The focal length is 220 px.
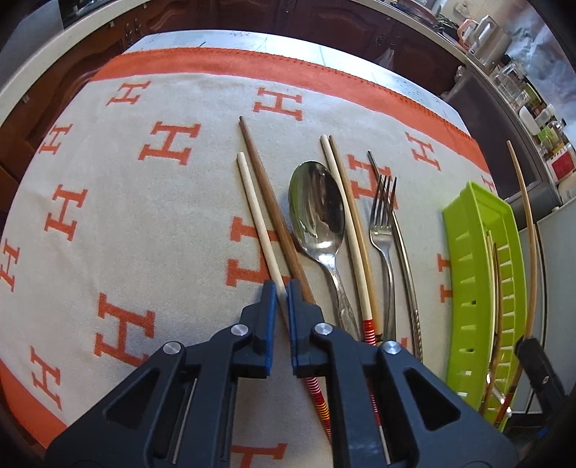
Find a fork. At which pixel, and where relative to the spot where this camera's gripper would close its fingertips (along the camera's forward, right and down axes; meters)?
(383,230), offset (0.028, 0.078, -0.031)

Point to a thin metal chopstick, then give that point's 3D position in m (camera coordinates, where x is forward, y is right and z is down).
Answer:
[403, 252], at (0.152, 0.094, 0.020)

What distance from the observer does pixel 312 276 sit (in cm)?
13.7

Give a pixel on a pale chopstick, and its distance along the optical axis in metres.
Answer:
(256, 216), 0.143 metres

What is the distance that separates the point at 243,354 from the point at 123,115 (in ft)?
0.753

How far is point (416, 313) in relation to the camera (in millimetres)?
136

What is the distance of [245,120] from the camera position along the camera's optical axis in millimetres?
175

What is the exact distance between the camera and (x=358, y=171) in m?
0.176

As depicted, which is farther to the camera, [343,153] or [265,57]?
[265,57]

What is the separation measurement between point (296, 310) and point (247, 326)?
0.025 meters

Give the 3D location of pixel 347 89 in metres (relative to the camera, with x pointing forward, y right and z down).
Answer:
(0.226, 0.079, -0.167)

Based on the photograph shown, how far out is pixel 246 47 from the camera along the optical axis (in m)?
0.238

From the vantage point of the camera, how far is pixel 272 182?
156mm

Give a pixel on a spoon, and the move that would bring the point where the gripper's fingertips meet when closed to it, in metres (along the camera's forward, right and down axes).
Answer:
(317, 212), offset (0.004, 0.022, -0.043)

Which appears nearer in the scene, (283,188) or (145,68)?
(283,188)

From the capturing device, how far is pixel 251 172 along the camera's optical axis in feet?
0.511

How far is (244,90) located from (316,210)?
0.493 ft

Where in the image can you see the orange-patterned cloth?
[151,202]

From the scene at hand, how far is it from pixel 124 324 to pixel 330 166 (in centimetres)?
18.8

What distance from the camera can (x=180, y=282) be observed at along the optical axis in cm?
12.1

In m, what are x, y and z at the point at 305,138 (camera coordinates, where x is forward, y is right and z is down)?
(0.179, 0.020, -0.075)

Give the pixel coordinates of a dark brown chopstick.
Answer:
(266, 194)

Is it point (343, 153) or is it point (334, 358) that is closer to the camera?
point (334, 358)
